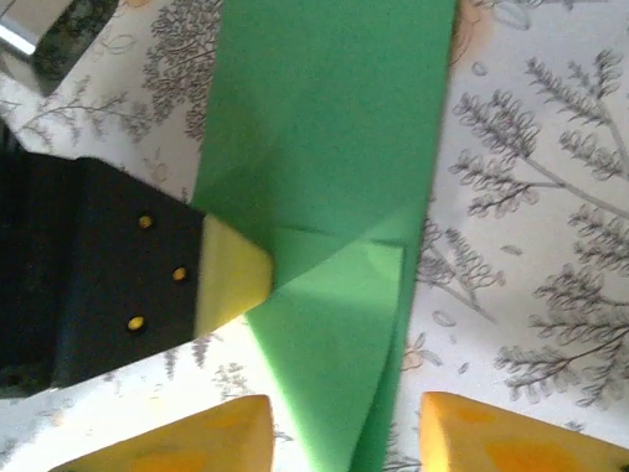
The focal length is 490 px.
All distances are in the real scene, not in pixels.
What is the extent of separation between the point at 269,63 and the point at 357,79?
38mm

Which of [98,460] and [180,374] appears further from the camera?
[180,374]

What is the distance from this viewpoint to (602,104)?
11.4 centimetres

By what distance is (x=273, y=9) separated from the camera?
0.570ft

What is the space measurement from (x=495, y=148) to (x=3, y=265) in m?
0.129

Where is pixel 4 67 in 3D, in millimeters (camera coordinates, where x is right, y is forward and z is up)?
(-89, 142, 48)

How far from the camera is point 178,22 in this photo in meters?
0.203

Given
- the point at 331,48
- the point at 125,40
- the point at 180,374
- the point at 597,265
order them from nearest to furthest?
the point at 597,265 → the point at 331,48 → the point at 180,374 → the point at 125,40

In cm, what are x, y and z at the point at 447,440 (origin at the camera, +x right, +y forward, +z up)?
(2.0, 7.1, -3.1)

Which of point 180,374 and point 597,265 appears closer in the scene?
point 597,265

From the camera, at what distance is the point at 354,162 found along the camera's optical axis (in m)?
0.154

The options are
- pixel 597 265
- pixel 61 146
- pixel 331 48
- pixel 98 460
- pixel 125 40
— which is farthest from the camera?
pixel 61 146

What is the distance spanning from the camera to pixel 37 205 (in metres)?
0.125

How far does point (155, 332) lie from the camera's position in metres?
0.133

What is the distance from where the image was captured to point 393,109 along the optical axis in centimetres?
14.6

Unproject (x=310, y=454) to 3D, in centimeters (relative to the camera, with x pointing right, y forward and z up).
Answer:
(-0.1, 16.3, -7.3)

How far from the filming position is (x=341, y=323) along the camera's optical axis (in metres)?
0.156

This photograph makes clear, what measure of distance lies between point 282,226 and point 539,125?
88 millimetres

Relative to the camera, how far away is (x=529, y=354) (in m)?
0.124

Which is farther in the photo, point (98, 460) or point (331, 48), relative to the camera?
point (331, 48)

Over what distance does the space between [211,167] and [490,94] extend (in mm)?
108

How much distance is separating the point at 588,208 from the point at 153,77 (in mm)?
179

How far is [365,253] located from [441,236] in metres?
0.025
